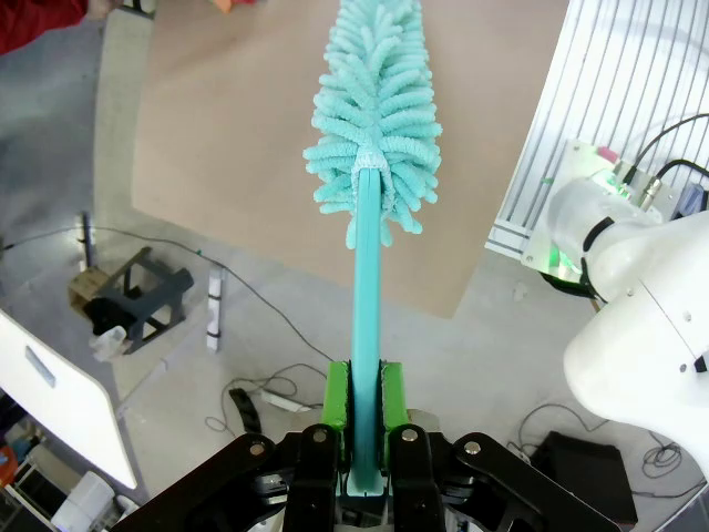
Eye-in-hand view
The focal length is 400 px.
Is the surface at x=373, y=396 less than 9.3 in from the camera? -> yes
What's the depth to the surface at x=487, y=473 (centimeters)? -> 9.1 cm
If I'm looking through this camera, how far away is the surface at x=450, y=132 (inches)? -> 19.4 in
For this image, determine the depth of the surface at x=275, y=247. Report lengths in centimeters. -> 61.9 cm
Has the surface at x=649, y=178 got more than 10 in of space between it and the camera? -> yes
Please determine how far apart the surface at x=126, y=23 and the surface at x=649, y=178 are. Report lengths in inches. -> 78.0 in
